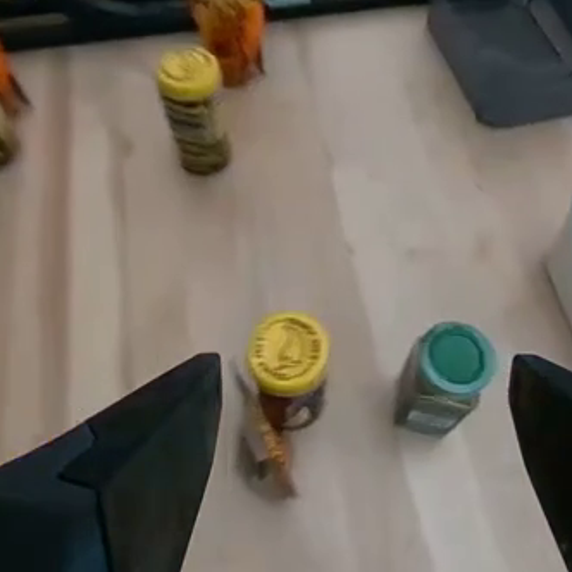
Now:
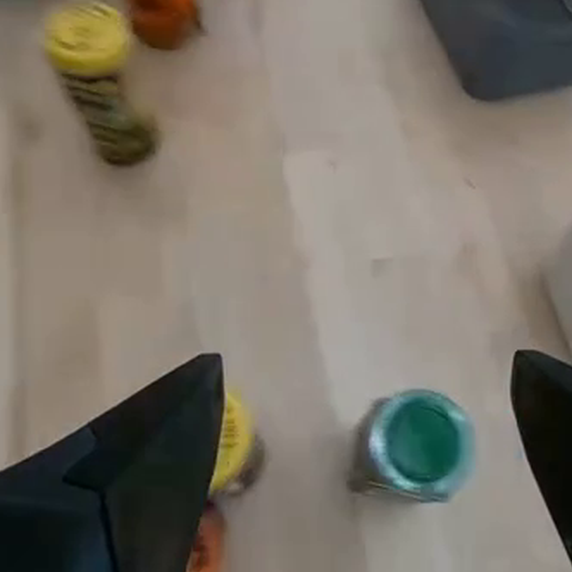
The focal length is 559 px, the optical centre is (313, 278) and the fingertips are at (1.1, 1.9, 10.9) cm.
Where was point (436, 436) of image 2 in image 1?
[467, 353]
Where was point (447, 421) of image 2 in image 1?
[474, 344]
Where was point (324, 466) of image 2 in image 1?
[370, 408]
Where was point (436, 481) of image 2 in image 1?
[469, 383]
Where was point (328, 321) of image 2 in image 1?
[371, 296]
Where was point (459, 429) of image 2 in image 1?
[484, 350]
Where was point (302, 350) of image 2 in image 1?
[351, 319]
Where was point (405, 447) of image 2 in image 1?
[444, 359]
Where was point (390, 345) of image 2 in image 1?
[422, 315]
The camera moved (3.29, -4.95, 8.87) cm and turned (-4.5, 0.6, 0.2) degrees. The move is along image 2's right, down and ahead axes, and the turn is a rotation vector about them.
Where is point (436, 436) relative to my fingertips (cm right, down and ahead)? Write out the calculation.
In image 1: (467, 353)
Lens distortion: small
Corrected for the turn = (467, 353) rotated by (4.5, -0.6, -0.2) degrees = (460, 308)
Shift in y = 308 - 436 = -128 px
Pixels from centre = 308 - 278 = 30 px
Depth = (focal length · move down - pixels from centre · move ahead) / shift = (559 · (-4.95) - 30 · 8.87) / (-128) = (-2767.05 - 266.1) / (-128) = -3033.15 / (-128) = 23.7 cm
Right of the camera = (x - centre x) · depth / focal length = (436 - 313) · 23.7 / 559 = 5.2 cm
Down from the camera = (y - centre y) · depth / focal length = (436 - 278) · 23.7 / 559 = 6.7 cm
Offset = (right, down, depth) - fingertips = (5.2, 6.7, 23.7) - (1.1, 1.9, 10.9) = (4.1, 4.8, 12.8) cm
Between the fingers? no
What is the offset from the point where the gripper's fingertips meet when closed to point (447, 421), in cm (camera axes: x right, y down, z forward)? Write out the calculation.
In image 1: (474, 344)
Lens distortion: small
Corrected for the turn = (474, 344) rotated by (4.5, -0.6, -0.2) degrees = (467, 299)
Shift in y = 299 - 421 = -122 px
Pixels from centre = 299 - 278 = 21 px
Depth = (focal length · move down - pixels from centre · move ahead) / shift = (559 · (-4.95) - 21 · 8.87) / (-122) = (-2767.05 - 186.27) / (-122) = -2953.32 / (-122) = 24.2 cm
Right of the camera = (x - centre x) · depth / focal length = (447 - 313) · 24.2 / 559 = 5.8 cm
Down from the camera = (y - centre y) · depth / focal length = (421 - 278) · 24.2 / 559 = 6.2 cm
Offset = (right, down, depth) - fingertips = (5.8, 6.2, 24.2) - (1.1, 1.9, 10.9) = (4.7, 4.3, 13.3) cm
Between the fingers? no
